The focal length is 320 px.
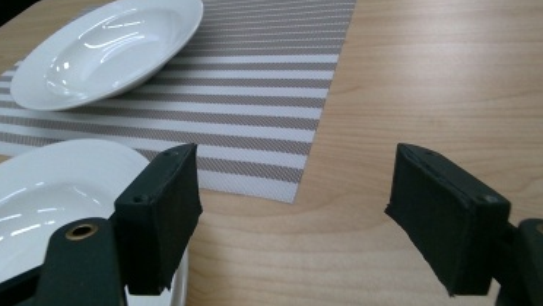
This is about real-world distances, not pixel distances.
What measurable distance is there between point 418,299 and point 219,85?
22.6 cm

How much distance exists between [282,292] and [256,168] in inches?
3.30

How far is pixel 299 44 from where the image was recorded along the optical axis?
0.303 metres

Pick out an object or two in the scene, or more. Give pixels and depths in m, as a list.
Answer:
- mat plate [107,42]: 0.379 m

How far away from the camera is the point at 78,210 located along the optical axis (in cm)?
20.9

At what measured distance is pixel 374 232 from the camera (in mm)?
175

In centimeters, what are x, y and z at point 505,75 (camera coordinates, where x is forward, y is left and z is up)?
(22.0, -16.4, 5.5)

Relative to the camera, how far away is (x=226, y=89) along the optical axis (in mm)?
285

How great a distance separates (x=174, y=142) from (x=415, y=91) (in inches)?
7.44

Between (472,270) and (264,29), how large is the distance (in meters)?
0.313

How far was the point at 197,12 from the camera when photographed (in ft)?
1.044

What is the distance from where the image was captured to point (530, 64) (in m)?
0.221

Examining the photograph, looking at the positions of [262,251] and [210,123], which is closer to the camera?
[262,251]

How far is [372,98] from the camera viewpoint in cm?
23.6

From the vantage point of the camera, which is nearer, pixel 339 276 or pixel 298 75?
pixel 339 276

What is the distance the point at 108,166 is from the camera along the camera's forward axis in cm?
19.7

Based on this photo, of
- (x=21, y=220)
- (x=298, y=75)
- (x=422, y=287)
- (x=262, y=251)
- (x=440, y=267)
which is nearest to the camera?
(x=440, y=267)

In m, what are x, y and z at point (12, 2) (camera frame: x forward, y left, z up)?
(1.051, 0.879, 0.513)
